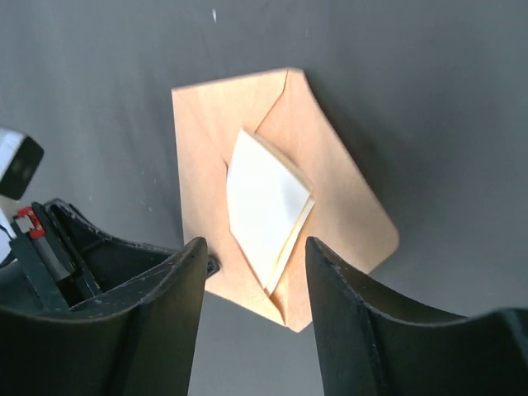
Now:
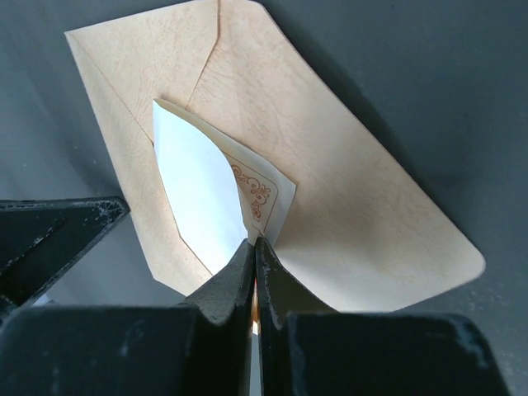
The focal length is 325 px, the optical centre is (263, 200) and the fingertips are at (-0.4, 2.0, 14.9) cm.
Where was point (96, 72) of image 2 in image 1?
[190, 115]
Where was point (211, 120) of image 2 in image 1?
[270, 140]
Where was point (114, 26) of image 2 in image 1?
[212, 85]
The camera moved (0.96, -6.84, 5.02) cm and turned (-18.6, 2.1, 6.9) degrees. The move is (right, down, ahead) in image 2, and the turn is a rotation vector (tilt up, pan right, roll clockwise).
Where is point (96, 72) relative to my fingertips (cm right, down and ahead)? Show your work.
Match in image 1: (190, 115)
Lens distortion: small
With the camera's turn undone = (190, 115) rotated by (18.6, -2.1, -6.9) degrees = (147, -2)
Disparity in y = -2 − 72 = -74 px
Pixels from centre = -2 − 200 = -202 px
Depth = (focal length × move down − pixels from centre × move ahead) / disparity = (325 × (-6.84) − (-202) × 5.02) / (-74) = (-2223 − (-1014.04)) / (-74) = -1208.96 / (-74) = 16.3 cm
Right of the camera ≈ -8.5 cm
Down from the camera ≈ -6.6 cm
Offset = (right, down, depth) − fingertips = (-8.5, -6.6, 16.3) − (-0.4, 2.0, 14.9) = (-8.1, -8.6, 1.4) cm
Between the fingers? no
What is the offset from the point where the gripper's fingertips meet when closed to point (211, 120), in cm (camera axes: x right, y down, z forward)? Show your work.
Match in image 1: (270, 140)
Lens distortion: small
With the camera's turn undone = (270, 140) rotated by (18.6, -2.1, -6.9) degrees = (243, 20)
Disparity in y = 20 − 120 = -100 px
Pixels from centre = 20 − 200 = -180 px
Depth = (focal length × move down − pixels from centre × move ahead) / disparity = (325 × (-6.84) − (-180) × 5.02) / (-100) = (-2223 − (-903.6)) / (-100) = -1319.4 / (-100) = 13.2 cm
Right of the camera = (x − centre x) × depth / focal length = (211 − 263) × 13.2 / 325 = -2.1 cm
Down from the camera = (y − centre y) × depth / focal length = (120 − 200) × 13.2 / 325 = -3.2 cm
Offset = (right, down, depth) − fingertips = (-2.1, -3.2, 13.2) − (-0.4, 2.0, 14.9) = (-1.7, -5.2, -1.7) cm
Between the fingers? no
